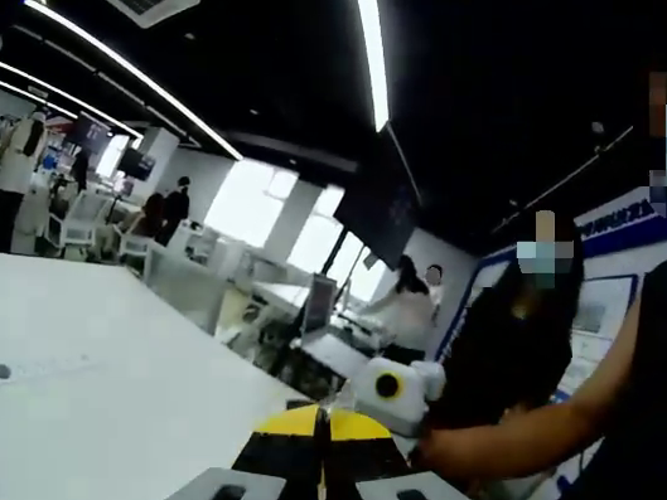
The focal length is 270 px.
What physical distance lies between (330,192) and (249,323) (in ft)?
10.648

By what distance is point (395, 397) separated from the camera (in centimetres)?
20.8

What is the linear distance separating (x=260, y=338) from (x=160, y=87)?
11.644 feet

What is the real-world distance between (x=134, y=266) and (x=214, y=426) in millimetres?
2718

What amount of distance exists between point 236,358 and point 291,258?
392.1 cm

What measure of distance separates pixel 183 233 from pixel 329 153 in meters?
2.506

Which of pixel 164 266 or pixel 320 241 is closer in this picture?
pixel 164 266

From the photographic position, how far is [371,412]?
20.9cm

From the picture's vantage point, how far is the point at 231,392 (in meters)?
0.549

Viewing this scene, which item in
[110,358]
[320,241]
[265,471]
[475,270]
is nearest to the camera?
[265,471]

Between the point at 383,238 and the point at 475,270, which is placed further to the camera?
the point at 475,270

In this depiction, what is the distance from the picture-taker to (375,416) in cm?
20.7

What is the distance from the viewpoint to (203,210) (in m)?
4.959

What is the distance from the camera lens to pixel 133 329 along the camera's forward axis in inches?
21.77

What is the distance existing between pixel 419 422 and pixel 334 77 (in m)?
2.851

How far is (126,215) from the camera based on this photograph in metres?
2.461

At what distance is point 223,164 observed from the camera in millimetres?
5126

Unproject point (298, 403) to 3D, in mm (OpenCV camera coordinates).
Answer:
(-91, 401, 612)

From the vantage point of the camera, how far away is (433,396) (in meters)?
0.218

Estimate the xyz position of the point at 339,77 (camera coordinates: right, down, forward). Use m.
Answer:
(0.078, -1.749, 2.273)

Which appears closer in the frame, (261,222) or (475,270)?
(475,270)

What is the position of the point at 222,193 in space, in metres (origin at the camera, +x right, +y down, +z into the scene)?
(-2.223, -1.196, 5.003)

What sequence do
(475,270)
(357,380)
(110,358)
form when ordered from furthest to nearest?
(475,270), (110,358), (357,380)
